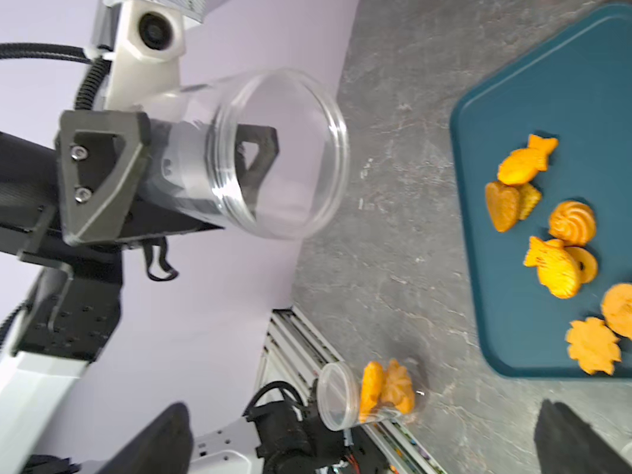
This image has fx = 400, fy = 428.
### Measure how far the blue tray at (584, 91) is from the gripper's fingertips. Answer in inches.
About 15.4 in

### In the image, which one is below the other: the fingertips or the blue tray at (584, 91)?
The fingertips

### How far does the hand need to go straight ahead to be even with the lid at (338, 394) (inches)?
About 9.4 in

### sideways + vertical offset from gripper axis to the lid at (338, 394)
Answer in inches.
1.2 in to the left; 11.0 in down

